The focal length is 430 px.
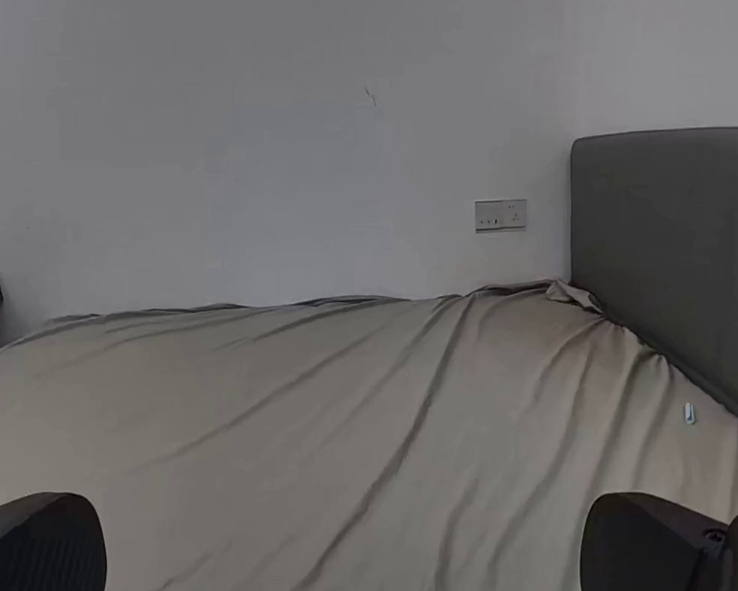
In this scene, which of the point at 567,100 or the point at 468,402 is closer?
the point at 468,402

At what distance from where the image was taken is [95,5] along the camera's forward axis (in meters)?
1.083

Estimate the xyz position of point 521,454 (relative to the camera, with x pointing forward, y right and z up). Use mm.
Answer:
(600, 236, -241)

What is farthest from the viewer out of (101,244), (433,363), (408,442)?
(101,244)

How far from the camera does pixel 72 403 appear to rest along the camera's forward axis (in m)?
0.792

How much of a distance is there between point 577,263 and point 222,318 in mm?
1166

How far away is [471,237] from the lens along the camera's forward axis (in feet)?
4.487

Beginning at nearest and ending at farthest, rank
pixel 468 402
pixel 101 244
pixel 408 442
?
pixel 408 442 < pixel 468 402 < pixel 101 244

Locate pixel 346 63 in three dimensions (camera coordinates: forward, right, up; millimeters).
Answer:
(1197, -60, 717)

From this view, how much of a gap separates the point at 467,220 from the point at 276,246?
630 millimetres

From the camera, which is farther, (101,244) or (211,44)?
(101,244)

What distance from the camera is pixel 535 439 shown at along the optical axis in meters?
0.630

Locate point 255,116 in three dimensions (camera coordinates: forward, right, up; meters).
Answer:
(1.242, -0.353, 0.569)

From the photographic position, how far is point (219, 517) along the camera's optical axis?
0.506 meters

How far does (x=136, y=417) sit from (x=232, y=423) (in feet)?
0.719

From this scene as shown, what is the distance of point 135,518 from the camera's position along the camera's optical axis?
489 millimetres

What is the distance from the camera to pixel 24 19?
41.81 inches

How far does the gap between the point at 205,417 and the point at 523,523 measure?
0.587 meters

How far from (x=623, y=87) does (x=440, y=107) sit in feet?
1.954

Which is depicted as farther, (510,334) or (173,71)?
(173,71)

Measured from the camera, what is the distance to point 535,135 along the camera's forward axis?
4.146ft

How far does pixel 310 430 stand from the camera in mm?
707

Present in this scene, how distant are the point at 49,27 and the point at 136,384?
140.0 cm
